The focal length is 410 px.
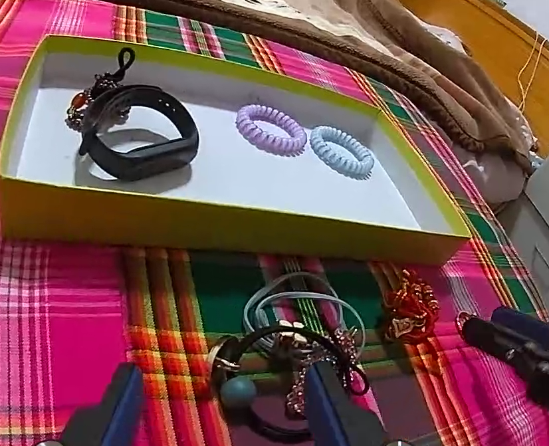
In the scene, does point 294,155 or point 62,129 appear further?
point 294,155

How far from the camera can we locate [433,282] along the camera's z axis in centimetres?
26.4

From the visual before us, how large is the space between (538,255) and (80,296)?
107.9cm

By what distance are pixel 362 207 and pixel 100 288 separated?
187mm

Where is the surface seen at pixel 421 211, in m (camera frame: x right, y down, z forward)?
(0.114, -0.011, 0.305)

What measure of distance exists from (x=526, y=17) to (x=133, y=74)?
1751mm

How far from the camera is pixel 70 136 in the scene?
0.20 meters

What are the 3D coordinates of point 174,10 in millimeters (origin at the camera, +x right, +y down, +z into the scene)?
(-129, -302, 506)

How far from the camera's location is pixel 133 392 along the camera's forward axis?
0.10m

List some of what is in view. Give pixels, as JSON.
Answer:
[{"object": "beaded charm", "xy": [89, 106]}]

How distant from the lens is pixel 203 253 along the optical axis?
0.620 ft

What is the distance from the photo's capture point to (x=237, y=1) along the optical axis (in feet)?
2.69

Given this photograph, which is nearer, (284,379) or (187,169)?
(284,379)

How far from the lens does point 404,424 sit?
0.17 metres

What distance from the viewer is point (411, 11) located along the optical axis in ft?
5.72

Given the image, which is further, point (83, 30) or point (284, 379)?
point (83, 30)

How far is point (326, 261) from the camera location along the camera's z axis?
22.6 cm

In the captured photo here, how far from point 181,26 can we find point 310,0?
3.334 feet
